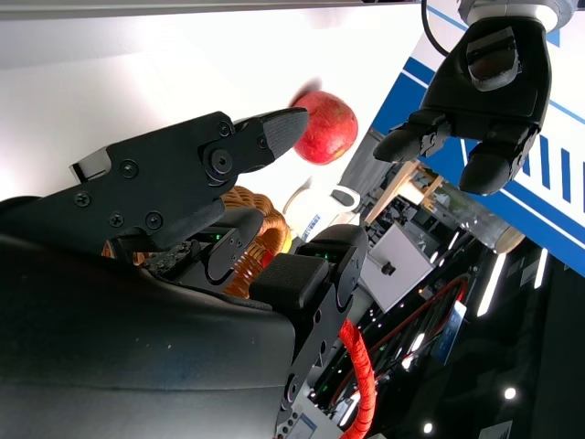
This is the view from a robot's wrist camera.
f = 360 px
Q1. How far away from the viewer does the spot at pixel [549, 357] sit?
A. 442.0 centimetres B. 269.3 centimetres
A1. B.

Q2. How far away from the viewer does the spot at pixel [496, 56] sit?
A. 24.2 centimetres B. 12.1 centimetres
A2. A.

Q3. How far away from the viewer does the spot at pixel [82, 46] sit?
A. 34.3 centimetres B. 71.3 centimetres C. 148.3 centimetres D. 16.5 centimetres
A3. D.

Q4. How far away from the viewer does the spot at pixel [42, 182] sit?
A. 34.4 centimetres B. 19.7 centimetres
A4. B.

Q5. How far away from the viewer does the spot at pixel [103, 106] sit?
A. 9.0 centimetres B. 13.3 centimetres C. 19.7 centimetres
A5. C.

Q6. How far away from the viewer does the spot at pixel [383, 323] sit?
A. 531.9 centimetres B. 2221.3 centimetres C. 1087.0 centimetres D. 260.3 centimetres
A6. A.

